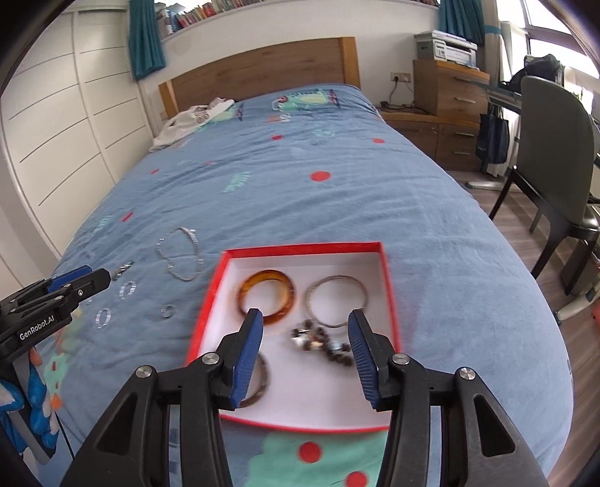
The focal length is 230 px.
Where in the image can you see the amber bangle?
(267, 296)

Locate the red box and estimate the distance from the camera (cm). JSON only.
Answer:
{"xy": [386, 292], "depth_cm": 23.6}

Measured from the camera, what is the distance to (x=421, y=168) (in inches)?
18.72

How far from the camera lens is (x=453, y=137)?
1242 mm

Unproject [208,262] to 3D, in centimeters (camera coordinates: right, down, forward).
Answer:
(-14.9, 1.0, 33.6)

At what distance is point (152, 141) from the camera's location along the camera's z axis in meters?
1.587

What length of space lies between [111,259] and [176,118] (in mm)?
1346

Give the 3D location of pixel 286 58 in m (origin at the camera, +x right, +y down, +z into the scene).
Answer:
(-0.132, -1.405, 1.199)

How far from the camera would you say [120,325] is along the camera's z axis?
0.905 ft

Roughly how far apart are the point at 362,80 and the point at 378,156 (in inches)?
53.33

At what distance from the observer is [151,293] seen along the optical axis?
1.016 ft

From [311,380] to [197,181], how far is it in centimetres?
58.2

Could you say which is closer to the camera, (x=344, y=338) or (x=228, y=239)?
(x=344, y=338)

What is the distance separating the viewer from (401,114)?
1207 millimetres

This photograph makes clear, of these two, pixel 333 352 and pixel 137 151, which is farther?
pixel 137 151

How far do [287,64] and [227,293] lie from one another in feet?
5.586

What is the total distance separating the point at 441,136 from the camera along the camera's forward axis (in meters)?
1.260

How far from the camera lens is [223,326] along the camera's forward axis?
261 mm

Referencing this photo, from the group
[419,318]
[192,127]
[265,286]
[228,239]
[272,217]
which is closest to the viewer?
[419,318]
